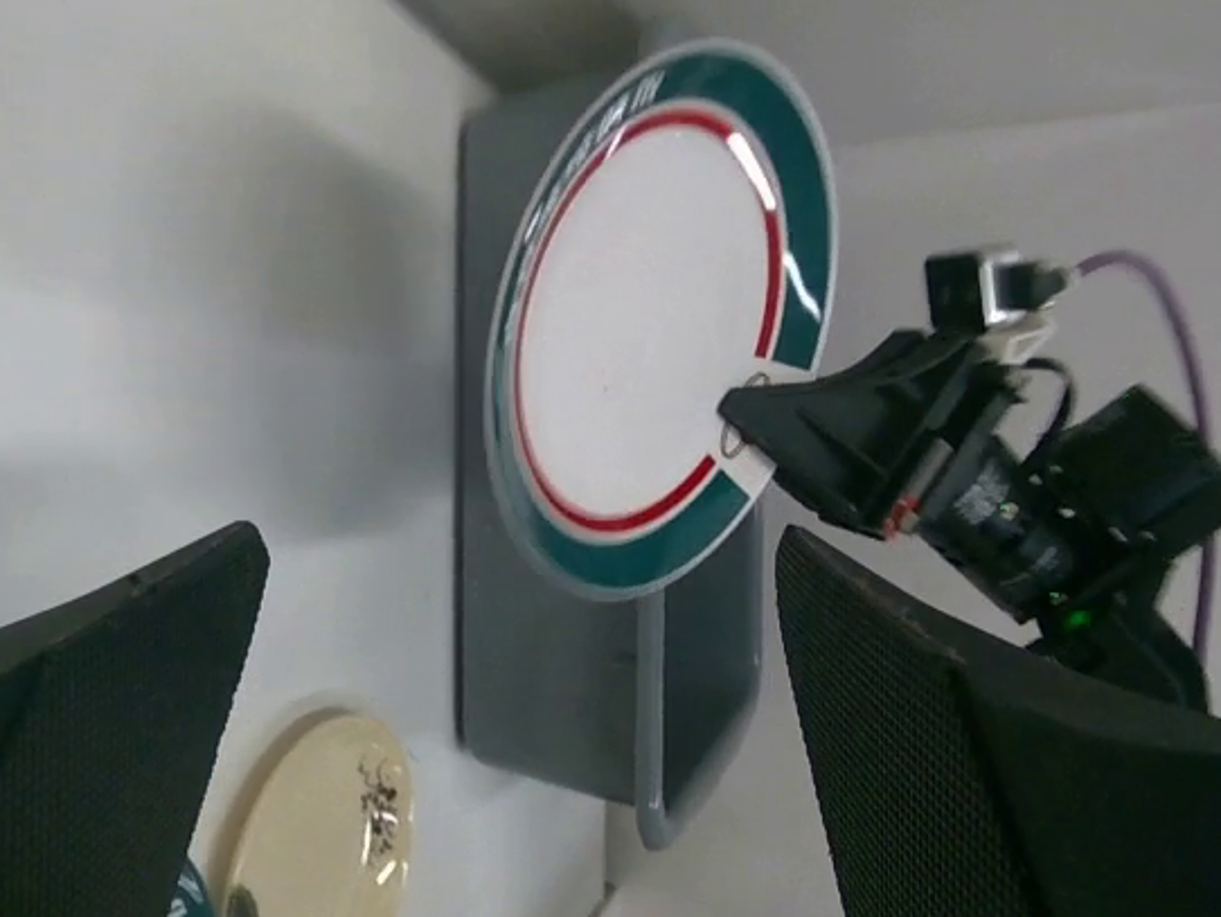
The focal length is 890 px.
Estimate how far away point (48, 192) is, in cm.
30.9
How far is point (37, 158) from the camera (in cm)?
30.4
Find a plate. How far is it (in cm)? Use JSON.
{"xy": [667, 282], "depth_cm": 34.1}
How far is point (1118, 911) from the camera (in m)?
0.06
